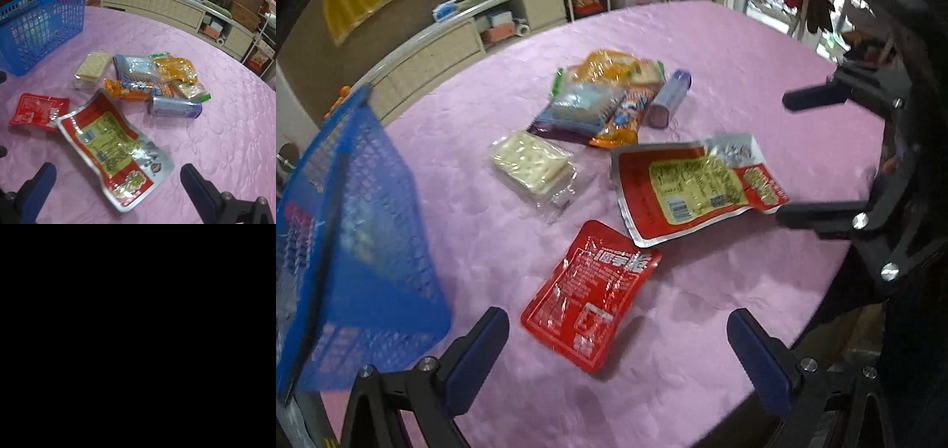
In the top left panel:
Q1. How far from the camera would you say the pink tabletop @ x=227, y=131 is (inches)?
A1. 8.8 inches

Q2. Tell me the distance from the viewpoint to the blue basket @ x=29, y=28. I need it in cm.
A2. 16.5 centimetres

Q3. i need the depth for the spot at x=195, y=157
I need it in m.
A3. 0.185 metres

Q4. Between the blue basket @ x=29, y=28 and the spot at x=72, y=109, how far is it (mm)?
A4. 157 millimetres

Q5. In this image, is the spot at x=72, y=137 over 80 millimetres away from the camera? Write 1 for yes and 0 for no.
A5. 1

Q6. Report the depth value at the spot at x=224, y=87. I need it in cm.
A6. 28.8 centimetres

